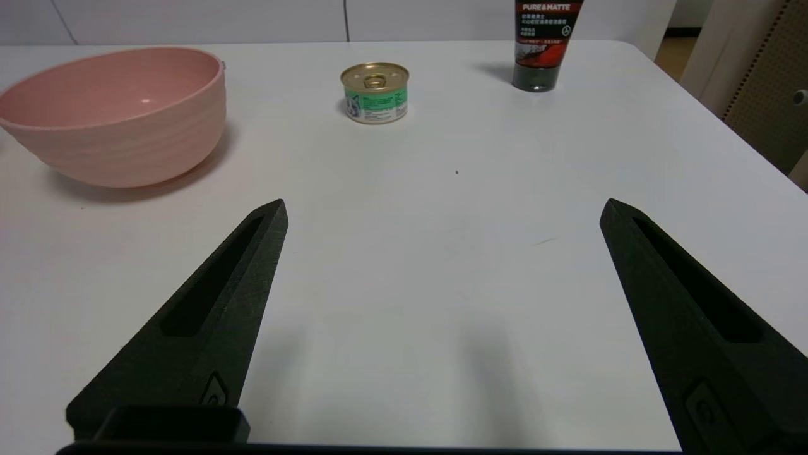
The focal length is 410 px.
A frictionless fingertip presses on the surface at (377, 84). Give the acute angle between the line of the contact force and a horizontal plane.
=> 82 deg
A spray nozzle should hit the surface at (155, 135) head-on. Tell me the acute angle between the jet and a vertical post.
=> 73 deg
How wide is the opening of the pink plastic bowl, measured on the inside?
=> 14 cm
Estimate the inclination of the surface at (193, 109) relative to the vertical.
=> 19 deg
